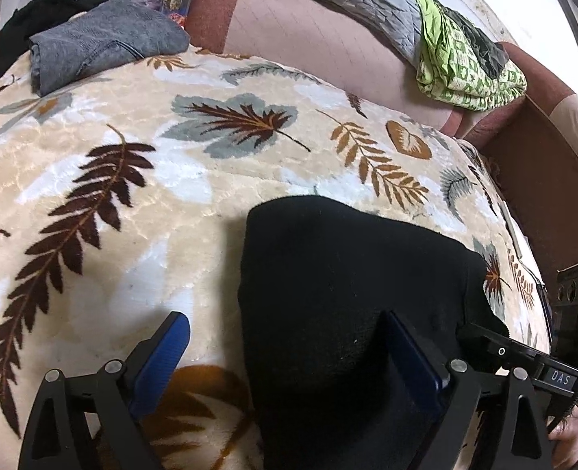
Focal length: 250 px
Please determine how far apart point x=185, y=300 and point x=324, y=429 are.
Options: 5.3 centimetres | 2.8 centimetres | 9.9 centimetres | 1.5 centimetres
9.9 centimetres
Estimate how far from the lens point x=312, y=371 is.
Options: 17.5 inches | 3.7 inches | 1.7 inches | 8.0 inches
3.7 inches
